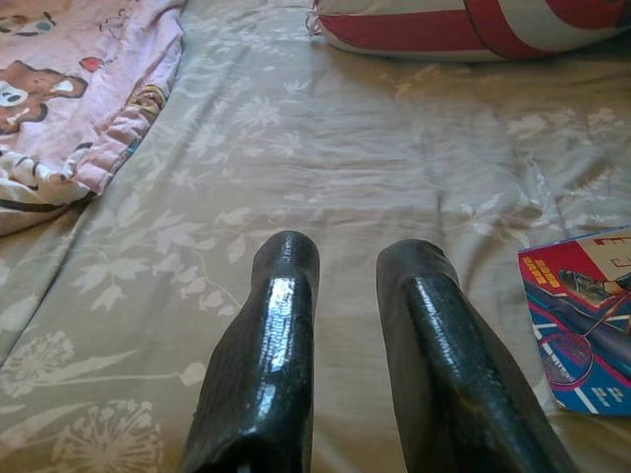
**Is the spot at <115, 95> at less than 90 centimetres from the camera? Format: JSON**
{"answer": true}

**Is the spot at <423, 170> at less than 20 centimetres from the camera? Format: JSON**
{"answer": false}

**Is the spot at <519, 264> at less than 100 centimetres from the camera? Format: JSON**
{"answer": true}

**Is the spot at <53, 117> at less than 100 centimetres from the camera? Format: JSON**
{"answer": true}

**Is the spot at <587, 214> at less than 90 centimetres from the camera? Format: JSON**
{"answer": true}

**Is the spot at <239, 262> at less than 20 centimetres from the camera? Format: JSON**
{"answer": false}

